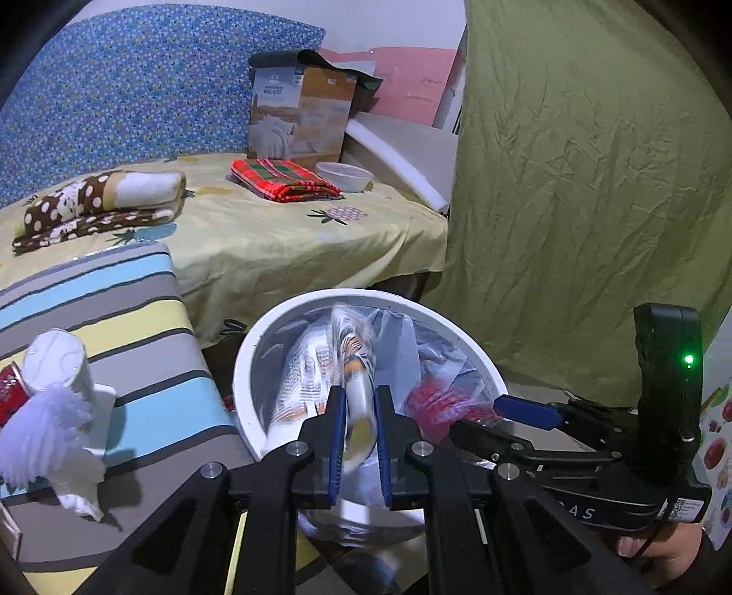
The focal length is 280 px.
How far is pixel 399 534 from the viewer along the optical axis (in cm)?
13.4

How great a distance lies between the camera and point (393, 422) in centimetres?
9.2

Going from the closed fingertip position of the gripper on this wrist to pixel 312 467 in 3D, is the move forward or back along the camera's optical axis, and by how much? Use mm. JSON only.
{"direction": "back", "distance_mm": 60}

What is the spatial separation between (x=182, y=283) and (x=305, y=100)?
88.5 cm

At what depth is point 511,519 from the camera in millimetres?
46

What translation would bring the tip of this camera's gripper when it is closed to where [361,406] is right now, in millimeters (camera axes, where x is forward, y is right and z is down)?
(-20, 0, 0)

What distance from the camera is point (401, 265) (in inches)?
32.63

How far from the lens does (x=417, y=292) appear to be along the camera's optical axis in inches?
40.39

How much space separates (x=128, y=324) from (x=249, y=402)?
145 millimetres

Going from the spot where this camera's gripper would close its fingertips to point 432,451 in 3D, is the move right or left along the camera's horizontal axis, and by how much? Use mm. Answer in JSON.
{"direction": "right", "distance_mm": 21}

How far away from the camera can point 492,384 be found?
24.9 cm

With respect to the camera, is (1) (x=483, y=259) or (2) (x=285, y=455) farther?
(1) (x=483, y=259)

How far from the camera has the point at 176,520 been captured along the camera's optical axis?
44 mm

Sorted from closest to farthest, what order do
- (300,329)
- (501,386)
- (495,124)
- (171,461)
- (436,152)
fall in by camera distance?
(171,461) → (501,386) → (300,329) → (495,124) → (436,152)

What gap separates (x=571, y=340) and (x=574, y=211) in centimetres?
46.1

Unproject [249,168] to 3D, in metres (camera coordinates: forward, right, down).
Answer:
(0.765, -0.370, -0.495)

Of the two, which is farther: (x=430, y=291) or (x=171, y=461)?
(x=430, y=291)

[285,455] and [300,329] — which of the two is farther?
[300,329]

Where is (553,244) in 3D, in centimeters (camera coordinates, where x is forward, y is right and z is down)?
(74.7, 62.4, -25.2)

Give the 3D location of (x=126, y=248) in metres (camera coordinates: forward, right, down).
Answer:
(0.268, -0.317, -0.098)

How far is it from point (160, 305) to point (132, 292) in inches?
1.86

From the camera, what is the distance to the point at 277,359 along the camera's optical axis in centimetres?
25.6

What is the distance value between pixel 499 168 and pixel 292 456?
989mm

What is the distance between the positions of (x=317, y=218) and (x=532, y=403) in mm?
635

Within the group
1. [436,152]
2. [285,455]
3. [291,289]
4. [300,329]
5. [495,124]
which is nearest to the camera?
[285,455]

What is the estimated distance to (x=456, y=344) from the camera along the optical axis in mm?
297

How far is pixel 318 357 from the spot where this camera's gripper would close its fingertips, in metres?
0.032
